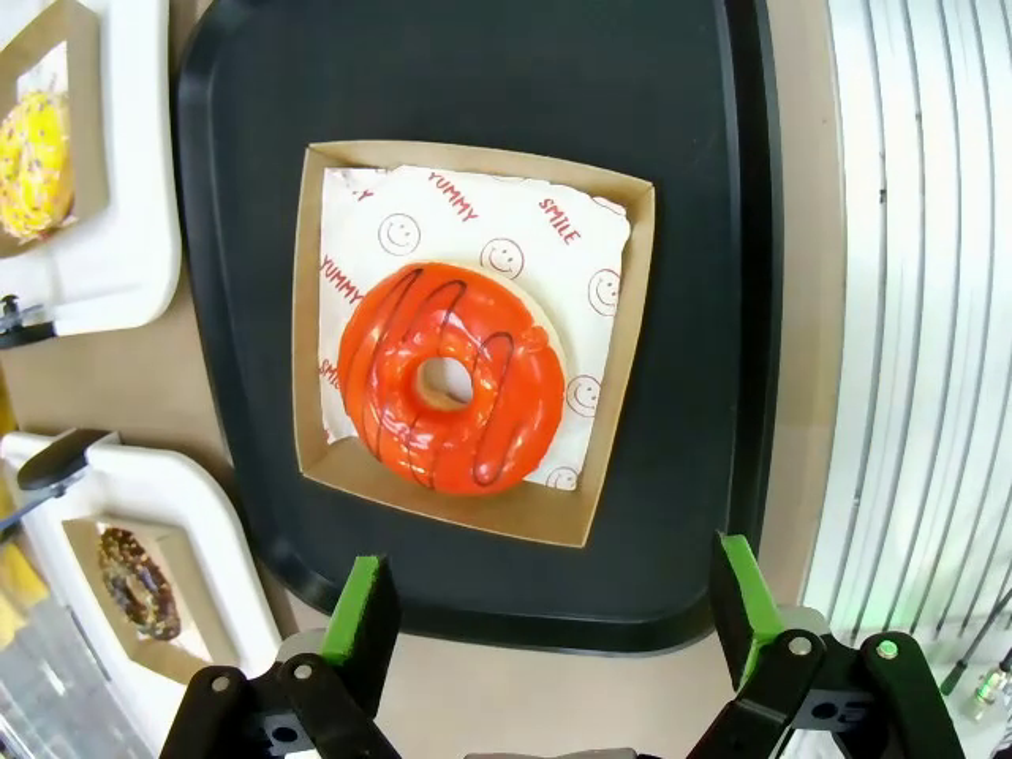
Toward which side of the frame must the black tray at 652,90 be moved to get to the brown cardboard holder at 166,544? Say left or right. Left
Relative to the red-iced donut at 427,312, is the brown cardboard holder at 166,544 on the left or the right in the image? Left
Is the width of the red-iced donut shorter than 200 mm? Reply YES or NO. YES
